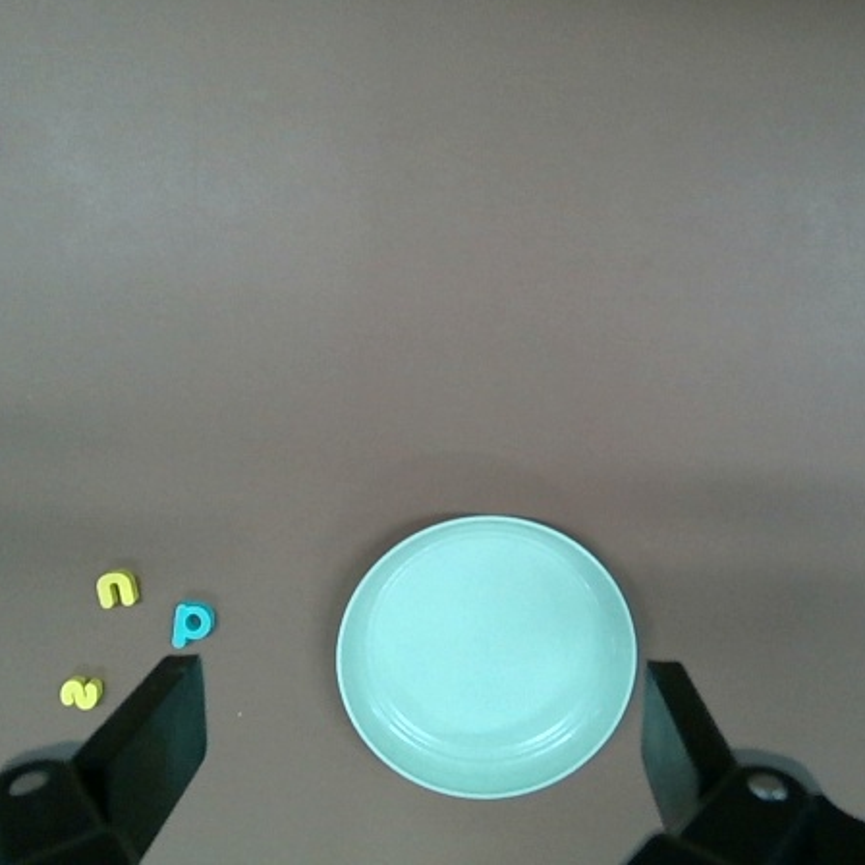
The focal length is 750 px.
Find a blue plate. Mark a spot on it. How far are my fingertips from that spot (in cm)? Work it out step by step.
Where the fingertips would meet: pixel (430, 676), depth ≈ 16.4 cm
Blue plate: pixel (489, 651), depth ≈ 51.4 cm
Forward = object depth − fingertip depth = 51.4 − 16.4 = 35.0 cm
Right of the fingertips ≈ 1.7 cm
Down from the fingertips ≈ 11.0 cm
Straight-line distance = √(forward² + right² + down²) = √(35.0² + 1.7² + 11.0²) = 36.7 cm
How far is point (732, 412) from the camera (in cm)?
49.8
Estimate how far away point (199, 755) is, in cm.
14.9
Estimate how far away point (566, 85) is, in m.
0.470
